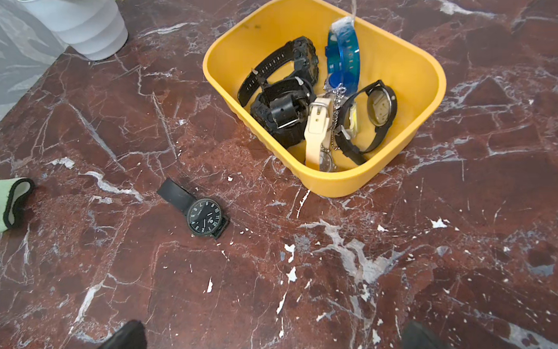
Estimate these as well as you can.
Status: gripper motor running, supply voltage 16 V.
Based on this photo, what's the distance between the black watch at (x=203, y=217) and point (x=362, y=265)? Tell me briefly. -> Close to 168 mm.
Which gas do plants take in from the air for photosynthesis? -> Plants take in carbon dioxide for photosynthesis.
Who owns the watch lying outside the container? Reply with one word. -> Unknown
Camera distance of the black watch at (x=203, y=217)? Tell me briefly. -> Around 282 mm.
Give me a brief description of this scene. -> A yellow container holding several wristwatches sits on a dark reddish-brown marbled surface. Another watch with a dark strap lies on the surface outside it. Part of a white object shows at the top left, and something light green with a black edge is at the left side.
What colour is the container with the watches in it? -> The container is yellow.
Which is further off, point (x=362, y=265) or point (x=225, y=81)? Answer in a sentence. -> Point (x=225, y=81) sits farther back.
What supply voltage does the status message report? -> The reported supply voltage is 16 V.
